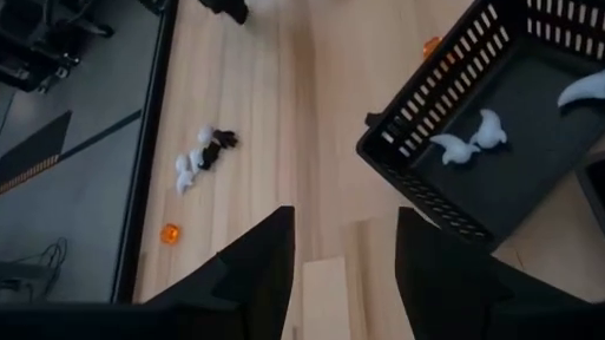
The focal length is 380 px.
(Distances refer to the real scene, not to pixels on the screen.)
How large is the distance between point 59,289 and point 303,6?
102.52 inches

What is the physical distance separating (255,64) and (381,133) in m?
0.247

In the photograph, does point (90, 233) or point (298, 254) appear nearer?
point (298, 254)

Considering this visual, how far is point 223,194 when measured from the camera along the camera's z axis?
1.371 feet

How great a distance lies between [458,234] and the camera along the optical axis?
0.203m

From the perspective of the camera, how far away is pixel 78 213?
8.444ft

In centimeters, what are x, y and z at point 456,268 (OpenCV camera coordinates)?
(2.8, 1.8, 6.9)

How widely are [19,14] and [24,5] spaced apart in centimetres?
9.6

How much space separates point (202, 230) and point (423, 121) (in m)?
0.265

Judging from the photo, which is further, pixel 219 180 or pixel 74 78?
pixel 74 78

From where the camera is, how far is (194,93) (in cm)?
52.4

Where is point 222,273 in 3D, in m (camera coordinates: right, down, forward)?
(-0.014, 0.018, 0.068)

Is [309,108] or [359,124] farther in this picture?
[309,108]

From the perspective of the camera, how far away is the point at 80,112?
315.1 centimetres

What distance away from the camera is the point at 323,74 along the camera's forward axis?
1.257ft

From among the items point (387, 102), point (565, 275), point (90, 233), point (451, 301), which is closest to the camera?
point (451, 301)

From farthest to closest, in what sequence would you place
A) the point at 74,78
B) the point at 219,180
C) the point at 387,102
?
the point at 74,78 → the point at 219,180 → the point at 387,102

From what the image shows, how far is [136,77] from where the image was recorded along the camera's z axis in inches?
108.01

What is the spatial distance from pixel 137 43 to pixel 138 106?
686mm

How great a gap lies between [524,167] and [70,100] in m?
3.898

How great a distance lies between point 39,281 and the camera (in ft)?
8.246

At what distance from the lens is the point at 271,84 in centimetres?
42.9

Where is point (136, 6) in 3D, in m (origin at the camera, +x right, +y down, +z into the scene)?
(-1.408, -1.384, 3.224)
